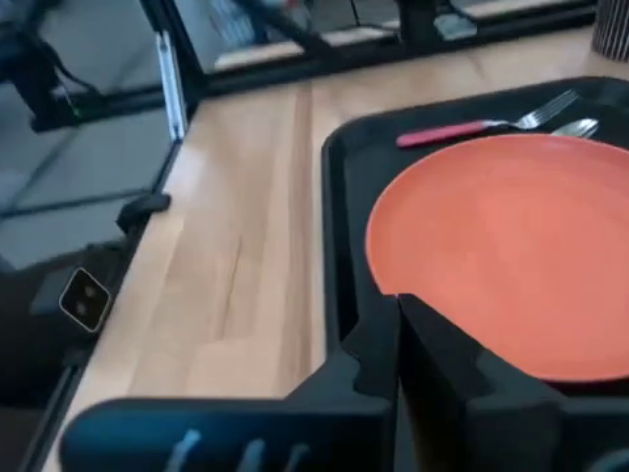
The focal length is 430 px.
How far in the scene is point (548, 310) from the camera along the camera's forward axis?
10.75 inches

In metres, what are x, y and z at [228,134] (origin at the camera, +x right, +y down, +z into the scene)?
(-0.115, -0.139, 0.586)

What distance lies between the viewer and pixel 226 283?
1.251 ft

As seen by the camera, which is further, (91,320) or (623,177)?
(91,320)

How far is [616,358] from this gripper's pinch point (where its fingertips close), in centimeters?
20.2

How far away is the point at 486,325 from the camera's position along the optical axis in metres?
0.276

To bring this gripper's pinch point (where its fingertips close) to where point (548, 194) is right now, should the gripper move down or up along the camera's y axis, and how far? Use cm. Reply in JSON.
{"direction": "up", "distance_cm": 5.5}

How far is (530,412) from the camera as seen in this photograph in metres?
0.039

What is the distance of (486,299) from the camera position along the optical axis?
0.957 feet

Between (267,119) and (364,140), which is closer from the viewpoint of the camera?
(364,140)

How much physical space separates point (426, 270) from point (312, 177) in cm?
19.5

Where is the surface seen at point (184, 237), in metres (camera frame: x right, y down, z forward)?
(-0.133, 0.002, 0.445)

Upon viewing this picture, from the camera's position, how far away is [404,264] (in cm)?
31.7

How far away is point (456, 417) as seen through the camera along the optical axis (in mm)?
59

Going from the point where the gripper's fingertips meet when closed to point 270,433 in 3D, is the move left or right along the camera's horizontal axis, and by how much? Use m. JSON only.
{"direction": "left", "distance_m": 0.024}

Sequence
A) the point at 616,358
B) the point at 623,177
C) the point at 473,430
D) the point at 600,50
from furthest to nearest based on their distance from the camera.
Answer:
the point at 600,50 → the point at 623,177 → the point at 616,358 → the point at 473,430

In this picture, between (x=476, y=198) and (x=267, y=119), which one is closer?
(x=476, y=198)

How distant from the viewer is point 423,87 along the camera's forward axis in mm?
556

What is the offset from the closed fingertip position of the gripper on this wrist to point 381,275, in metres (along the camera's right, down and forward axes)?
(0.028, 0.010, 0.189)

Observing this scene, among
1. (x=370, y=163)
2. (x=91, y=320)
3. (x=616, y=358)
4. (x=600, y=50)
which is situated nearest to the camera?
(x=616, y=358)

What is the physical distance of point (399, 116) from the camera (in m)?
0.485

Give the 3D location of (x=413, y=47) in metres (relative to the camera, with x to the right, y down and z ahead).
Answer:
(0.149, -0.283, 0.619)

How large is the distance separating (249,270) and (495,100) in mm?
332

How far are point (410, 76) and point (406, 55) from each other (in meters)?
0.063

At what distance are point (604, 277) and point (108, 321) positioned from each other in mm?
403

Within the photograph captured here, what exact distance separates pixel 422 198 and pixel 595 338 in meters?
0.171

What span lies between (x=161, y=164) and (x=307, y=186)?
22.5cm
